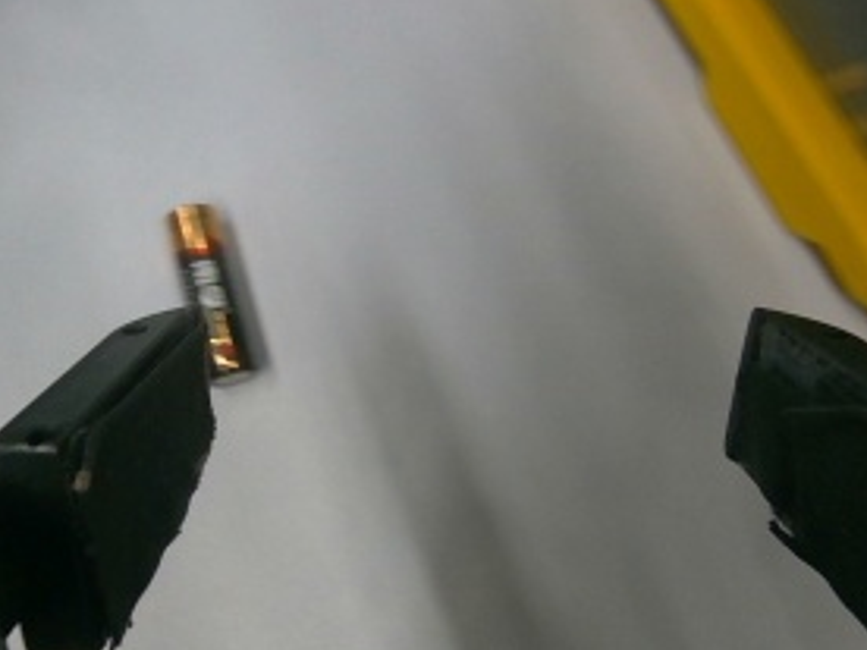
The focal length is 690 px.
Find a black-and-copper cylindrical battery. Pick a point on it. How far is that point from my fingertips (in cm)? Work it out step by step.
Where the fingertips would meet: pixel (455, 350), depth ≈ 11.2 cm
Black-and-copper cylindrical battery: pixel (205, 271), depth ≈ 18.2 cm
Forward = object depth - fingertip depth = 18.2 - 11.2 = 7.0 cm
Right of the fingertips ≈ -6.1 cm
Down from the fingertips ≈ -1.7 cm
Distance = √(forward² + right² + down²) = √(7.0² + (-6.1)² + (-1.7)²) = 9.4 cm
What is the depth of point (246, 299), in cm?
19.4
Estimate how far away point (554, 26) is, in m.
0.221
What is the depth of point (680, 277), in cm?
19.8
